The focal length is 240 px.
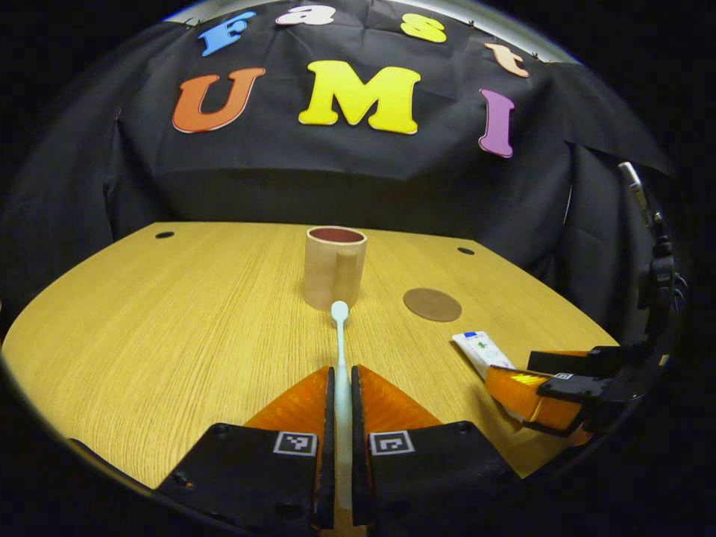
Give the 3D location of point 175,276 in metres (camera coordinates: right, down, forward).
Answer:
(-0.287, 0.012, 0.296)

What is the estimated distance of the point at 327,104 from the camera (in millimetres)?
511

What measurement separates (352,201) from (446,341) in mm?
504

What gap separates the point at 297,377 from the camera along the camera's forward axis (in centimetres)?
18.7

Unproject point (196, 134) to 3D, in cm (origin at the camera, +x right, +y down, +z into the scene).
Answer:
(-45.1, -44.4, 45.9)

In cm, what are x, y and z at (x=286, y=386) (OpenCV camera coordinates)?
(-6.1, 11.5, 17.5)

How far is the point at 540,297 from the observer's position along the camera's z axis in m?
0.40

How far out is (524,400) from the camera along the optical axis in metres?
0.11

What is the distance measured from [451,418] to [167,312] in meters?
0.34

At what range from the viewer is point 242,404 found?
0.474ft

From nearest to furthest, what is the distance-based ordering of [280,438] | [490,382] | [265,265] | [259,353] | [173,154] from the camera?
[280,438] → [490,382] → [259,353] → [265,265] → [173,154]

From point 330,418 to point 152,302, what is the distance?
0.30 m

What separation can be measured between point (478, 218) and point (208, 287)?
0.79 metres

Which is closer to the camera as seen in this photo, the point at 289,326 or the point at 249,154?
the point at 289,326

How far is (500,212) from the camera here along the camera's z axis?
0.72 meters

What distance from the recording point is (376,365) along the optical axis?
21.4 cm

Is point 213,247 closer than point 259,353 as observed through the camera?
No

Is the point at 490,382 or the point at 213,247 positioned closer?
the point at 490,382

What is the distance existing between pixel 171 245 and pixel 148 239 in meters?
0.10

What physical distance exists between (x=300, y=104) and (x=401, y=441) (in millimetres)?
750

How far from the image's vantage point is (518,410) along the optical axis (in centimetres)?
11.2

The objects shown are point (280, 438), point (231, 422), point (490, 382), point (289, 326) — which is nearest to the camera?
point (280, 438)

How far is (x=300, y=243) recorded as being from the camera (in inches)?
20.01
